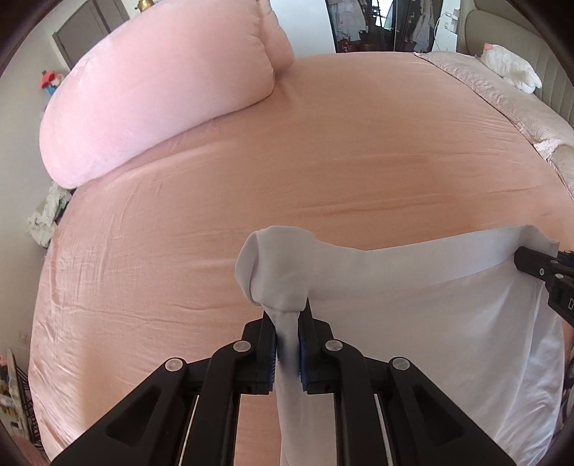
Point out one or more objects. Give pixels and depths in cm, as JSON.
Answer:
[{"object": "big pink pillow", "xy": [161, 104], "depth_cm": 36.2}, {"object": "white garment", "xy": [448, 323], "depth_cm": 15.1}, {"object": "pink bed", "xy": [323, 172], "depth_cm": 28.8}]

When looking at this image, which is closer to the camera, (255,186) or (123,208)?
(255,186)

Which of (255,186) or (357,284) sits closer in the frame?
(357,284)

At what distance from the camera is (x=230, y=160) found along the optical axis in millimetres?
352

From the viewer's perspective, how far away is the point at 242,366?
0.239 feet

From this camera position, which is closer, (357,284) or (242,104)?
(357,284)

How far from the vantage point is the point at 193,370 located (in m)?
0.068

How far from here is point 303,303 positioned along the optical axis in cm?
10.9

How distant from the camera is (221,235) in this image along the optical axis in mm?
273

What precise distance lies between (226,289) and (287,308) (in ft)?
0.469

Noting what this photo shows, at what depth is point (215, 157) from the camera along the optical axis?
372 millimetres

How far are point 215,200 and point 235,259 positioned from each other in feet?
0.364

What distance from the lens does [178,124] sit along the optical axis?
16.92 inches

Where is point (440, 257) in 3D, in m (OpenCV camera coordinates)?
(0.139, 0.011, 0.161)

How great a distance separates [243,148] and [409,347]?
14.94 inches

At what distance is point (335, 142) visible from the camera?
0.316 metres

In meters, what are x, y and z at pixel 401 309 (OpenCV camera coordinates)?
(0.096, 0.053, 0.157)

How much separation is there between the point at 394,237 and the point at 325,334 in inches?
6.81
